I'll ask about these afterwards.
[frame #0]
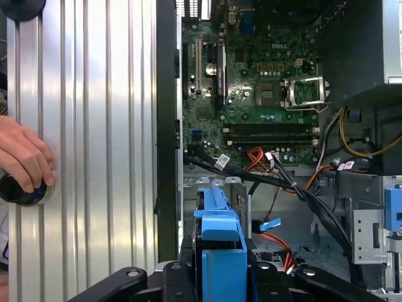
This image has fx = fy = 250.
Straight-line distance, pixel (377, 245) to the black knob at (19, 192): 49 cm.
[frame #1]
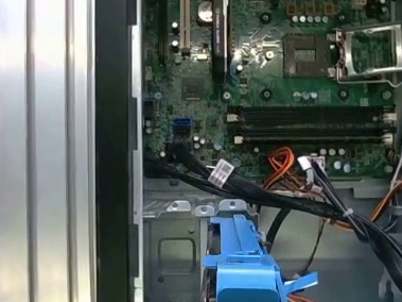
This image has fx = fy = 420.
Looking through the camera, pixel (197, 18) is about 41 cm away.
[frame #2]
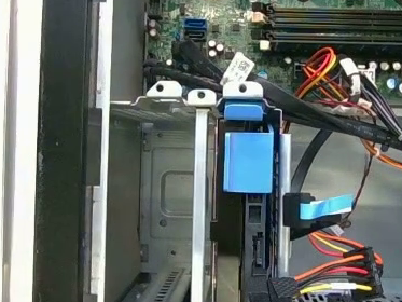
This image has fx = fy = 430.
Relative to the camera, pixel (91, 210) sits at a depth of 18 cm.
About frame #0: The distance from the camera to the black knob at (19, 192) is 38 cm.
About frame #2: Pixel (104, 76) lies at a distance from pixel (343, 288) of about 14 cm.
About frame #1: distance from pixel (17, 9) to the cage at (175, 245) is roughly 29 cm
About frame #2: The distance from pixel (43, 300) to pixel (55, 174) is 5 cm.
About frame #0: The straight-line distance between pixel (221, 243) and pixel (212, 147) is 30 cm.
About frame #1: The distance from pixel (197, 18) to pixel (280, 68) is 9 cm.
